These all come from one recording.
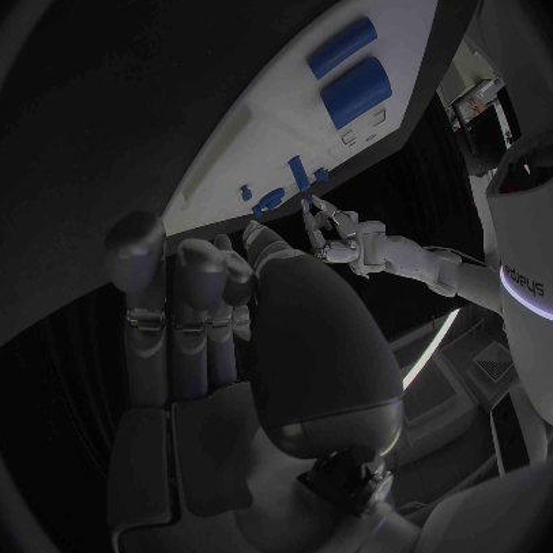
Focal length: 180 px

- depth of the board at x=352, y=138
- 8.7 inches
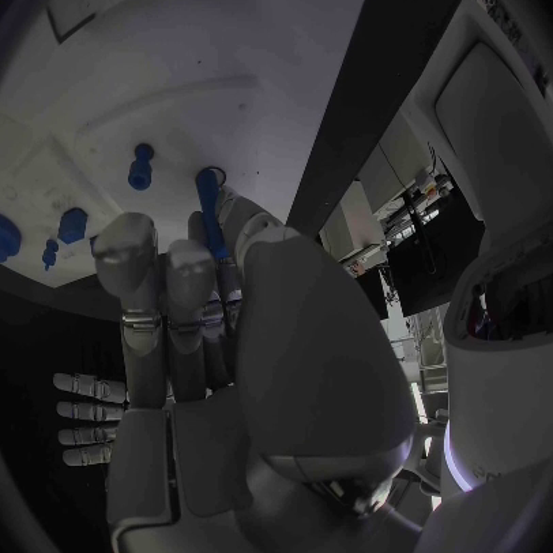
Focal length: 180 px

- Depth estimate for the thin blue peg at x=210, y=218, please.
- 4.3 inches
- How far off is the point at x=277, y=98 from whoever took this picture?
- 3.6 inches
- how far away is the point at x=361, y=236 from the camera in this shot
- 54.0 inches
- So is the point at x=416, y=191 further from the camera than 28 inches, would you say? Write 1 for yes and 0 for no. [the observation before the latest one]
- 1
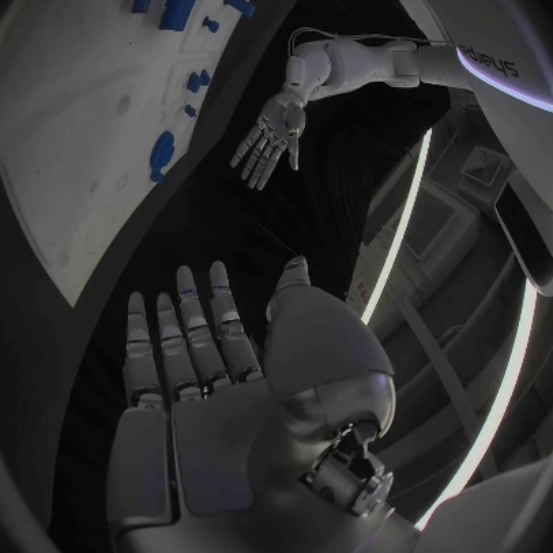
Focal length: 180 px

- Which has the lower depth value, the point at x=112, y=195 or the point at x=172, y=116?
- the point at x=112, y=195
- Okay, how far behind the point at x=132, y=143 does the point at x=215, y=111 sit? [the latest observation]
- 11.0 inches
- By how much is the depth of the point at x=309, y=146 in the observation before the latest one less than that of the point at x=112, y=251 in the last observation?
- 4.7 inches
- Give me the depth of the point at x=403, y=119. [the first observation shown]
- 11.3 inches
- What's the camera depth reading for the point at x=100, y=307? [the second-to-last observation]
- 11.0 inches
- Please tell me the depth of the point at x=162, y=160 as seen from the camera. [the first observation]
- 4.8 inches
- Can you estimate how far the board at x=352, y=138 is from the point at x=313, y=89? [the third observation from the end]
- 5.0 inches
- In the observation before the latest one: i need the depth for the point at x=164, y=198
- 4.9 inches
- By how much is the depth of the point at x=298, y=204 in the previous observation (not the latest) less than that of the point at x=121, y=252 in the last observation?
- 3.2 inches
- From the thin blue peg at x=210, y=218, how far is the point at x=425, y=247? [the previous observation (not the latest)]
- 43.2 inches
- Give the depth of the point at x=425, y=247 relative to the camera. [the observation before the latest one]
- 31.5 inches
